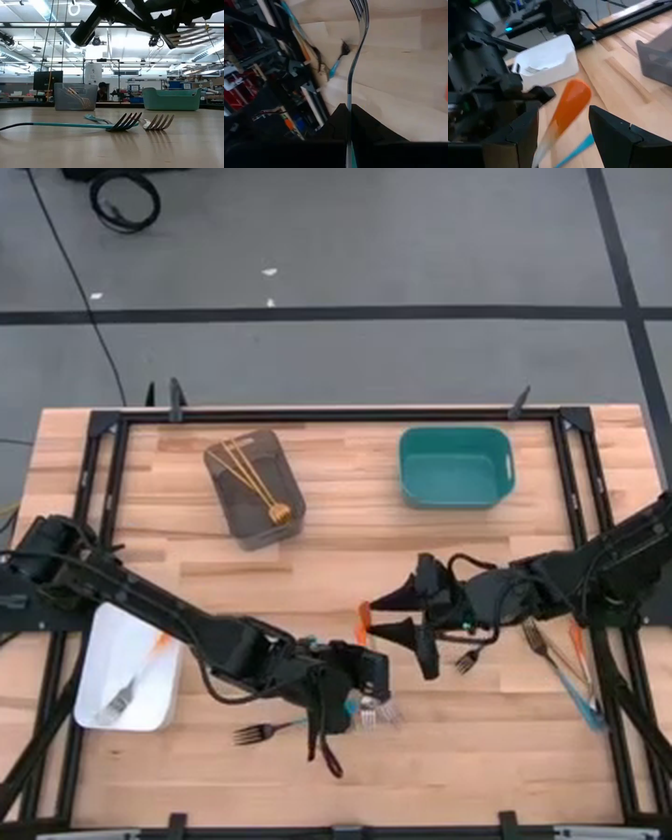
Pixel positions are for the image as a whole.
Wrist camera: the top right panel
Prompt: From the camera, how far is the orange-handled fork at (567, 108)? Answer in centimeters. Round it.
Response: 11

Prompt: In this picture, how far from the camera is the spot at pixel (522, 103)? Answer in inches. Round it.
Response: 6

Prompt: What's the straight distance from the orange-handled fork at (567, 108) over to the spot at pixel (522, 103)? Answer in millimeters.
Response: 54

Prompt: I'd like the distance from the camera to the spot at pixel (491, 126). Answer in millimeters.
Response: 126

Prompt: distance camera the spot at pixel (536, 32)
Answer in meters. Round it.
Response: 0.97

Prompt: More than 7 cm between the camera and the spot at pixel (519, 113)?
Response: yes

